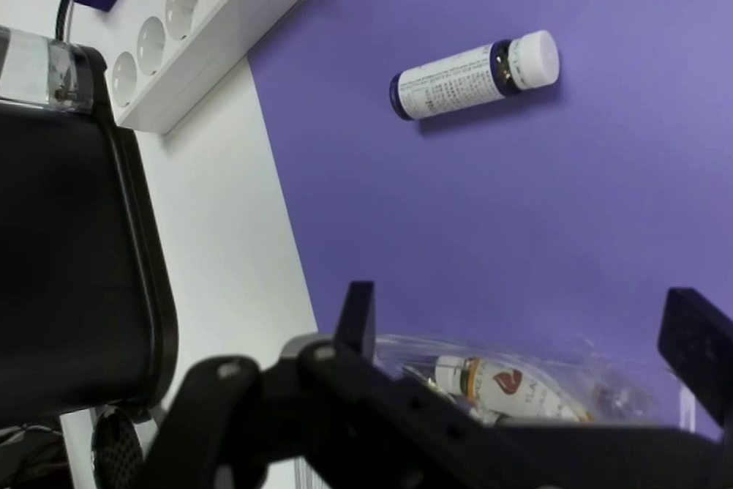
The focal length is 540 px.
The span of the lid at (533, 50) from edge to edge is 2.2 centimeters.
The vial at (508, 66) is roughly 2.4 centimeters across.
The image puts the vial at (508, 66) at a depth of 23.0 centimeters.
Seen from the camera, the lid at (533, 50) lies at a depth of 22.3 centimeters.
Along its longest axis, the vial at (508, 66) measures 8.1 centimeters.
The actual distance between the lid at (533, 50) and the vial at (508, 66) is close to 1.2 centimeters.
